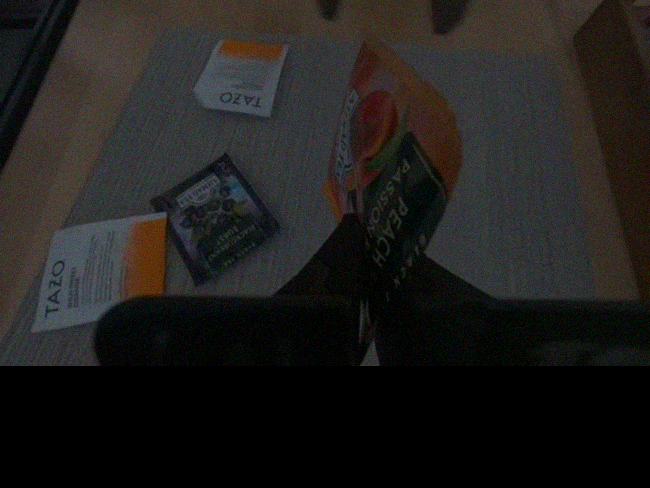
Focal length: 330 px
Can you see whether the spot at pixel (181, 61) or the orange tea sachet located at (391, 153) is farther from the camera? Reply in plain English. For the spot at pixel (181, 61) versus the orange tea sachet located at (391, 153), the deeper object is the spot at pixel (181, 61).
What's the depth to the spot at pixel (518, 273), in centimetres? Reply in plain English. Along the camera's viewing axis, the spot at pixel (518, 273) is 20.7 cm out.
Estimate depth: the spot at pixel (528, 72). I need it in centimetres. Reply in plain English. The spot at pixel (528, 72) has a depth from the camera of 28.1 cm.
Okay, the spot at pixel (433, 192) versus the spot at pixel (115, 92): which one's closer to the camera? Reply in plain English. Of the spot at pixel (433, 192) and the spot at pixel (115, 92), the shallower in depth is the spot at pixel (433, 192).
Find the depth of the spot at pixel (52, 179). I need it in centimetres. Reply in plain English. Seen from the camera, the spot at pixel (52, 179) lies at a depth of 24.1 cm.
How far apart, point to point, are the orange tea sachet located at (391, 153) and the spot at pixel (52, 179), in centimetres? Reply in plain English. The orange tea sachet located at (391, 153) and the spot at pixel (52, 179) sit about 27.2 cm from each other.
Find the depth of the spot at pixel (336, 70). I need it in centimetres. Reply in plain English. From the lens, the spot at pixel (336, 70) is about 28.4 cm away.
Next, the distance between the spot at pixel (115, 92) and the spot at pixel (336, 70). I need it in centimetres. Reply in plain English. The direct distance between the spot at pixel (115, 92) and the spot at pixel (336, 70) works out to 18.8 cm.
